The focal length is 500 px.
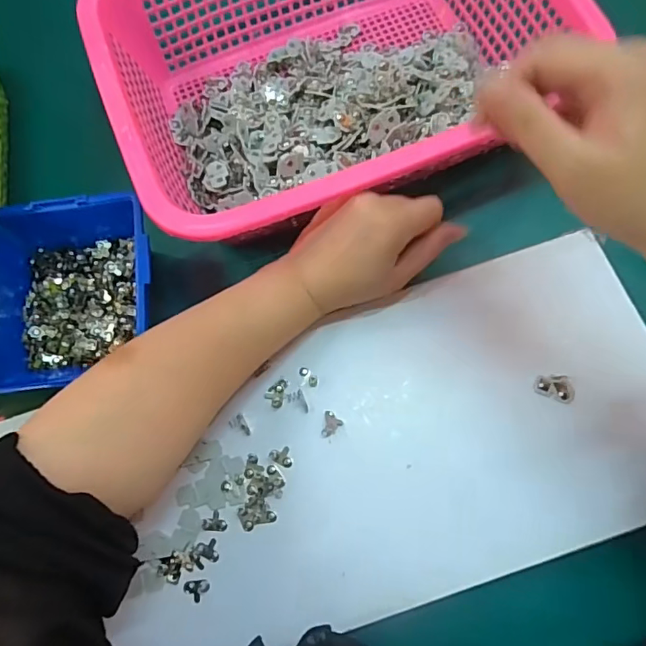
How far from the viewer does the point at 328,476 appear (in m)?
0.34

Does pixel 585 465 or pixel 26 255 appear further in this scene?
pixel 26 255

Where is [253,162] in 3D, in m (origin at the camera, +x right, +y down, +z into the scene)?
(-0.054, -0.123, 0.398)

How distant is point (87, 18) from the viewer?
391 mm

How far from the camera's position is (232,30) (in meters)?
0.48

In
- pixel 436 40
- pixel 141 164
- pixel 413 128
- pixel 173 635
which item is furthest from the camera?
pixel 436 40

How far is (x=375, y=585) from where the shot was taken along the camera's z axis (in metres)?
0.32

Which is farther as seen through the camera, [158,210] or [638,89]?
[158,210]

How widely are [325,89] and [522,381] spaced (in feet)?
0.91

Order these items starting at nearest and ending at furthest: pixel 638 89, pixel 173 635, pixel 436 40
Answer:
pixel 638 89 < pixel 173 635 < pixel 436 40

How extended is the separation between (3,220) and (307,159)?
0.784 ft

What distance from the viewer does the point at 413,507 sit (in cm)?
33.6

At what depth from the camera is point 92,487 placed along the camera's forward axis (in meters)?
0.24

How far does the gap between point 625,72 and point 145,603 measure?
1.283ft

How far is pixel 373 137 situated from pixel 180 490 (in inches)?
11.67

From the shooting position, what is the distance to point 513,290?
1.240 feet

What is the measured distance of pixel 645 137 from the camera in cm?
22.2

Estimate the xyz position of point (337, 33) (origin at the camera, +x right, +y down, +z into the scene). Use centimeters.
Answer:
(1.3, -27.1, 49.0)

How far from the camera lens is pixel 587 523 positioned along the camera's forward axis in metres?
0.32

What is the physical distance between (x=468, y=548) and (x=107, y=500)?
0.740 feet

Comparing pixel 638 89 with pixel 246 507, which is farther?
pixel 246 507

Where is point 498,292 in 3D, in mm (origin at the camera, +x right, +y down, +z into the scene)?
(129, -21, 377)

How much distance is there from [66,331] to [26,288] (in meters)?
0.05
